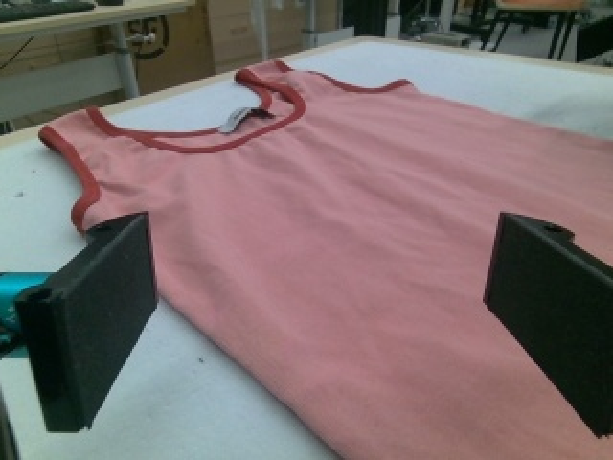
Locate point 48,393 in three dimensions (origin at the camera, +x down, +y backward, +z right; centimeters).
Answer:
(2.7, -6.6, -4.2)

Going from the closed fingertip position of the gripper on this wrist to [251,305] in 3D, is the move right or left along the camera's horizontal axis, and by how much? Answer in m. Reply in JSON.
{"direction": "left", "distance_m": 0.027}

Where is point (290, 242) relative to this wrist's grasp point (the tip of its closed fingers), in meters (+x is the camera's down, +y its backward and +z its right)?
(-0.001, -0.098, -0.012)

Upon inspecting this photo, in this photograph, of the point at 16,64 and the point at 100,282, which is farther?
the point at 16,64

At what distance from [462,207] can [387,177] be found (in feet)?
0.17

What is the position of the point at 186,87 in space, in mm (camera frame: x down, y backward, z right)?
(-173, -497, -146)

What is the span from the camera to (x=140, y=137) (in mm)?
315

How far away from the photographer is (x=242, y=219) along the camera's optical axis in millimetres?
229

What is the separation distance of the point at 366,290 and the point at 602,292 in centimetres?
11.4

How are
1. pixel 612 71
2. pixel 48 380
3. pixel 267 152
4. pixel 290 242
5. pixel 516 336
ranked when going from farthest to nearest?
pixel 612 71 > pixel 267 152 > pixel 290 242 > pixel 516 336 > pixel 48 380

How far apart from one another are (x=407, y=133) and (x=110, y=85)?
70.00 inches

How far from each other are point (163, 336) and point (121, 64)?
1.85 metres

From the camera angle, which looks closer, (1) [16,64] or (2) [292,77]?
(2) [292,77]

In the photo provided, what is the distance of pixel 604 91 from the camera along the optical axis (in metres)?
0.41

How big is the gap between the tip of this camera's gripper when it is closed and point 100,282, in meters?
0.06

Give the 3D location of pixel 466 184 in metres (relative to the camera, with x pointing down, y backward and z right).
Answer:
(-0.027, -0.258, 0.097)

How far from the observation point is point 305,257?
0.20m

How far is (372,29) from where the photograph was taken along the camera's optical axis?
193.7cm

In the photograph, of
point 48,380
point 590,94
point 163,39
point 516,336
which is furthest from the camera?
point 163,39

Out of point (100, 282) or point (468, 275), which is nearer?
point (100, 282)

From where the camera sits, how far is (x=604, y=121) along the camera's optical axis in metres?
0.34

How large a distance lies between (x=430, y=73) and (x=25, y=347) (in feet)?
1.56

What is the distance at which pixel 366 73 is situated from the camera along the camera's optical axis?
1.530 feet

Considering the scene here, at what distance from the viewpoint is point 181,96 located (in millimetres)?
410

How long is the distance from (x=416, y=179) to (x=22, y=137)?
14.42 inches

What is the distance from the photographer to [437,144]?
0.30 metres

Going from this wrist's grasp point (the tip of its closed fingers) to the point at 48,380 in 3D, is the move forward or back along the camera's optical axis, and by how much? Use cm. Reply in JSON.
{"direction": "back", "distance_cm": 4.9}
